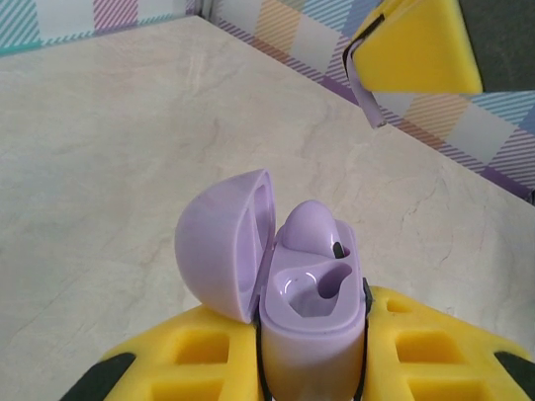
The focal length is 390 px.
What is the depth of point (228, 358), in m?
0.06
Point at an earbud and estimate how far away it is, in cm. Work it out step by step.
Pixel: (311, 232)
Edges: (286, 221), (337, 232)
Size in the image = √((337 − 286)² + (232 − 221)²) = 52 px
Physical size ≈ 1.2 cm
Distance = focal length × physical size ÷ size in the image = 390 × 1.2 ÷ 52 = 9.0 cm
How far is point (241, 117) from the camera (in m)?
0.55
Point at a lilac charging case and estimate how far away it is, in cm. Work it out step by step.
Pixel: (238, 267)
Edges: (213, 186), (360, 373)
Size in the image = √((360 − 213)² + (373 − 186)²) = 238 px
Physical size ≈ 4.7 cm
Distance = focal length × physical size ÷ size in the image = 390 × 4.7 ÷ 238 = 7.7 cm
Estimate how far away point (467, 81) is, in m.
0.12
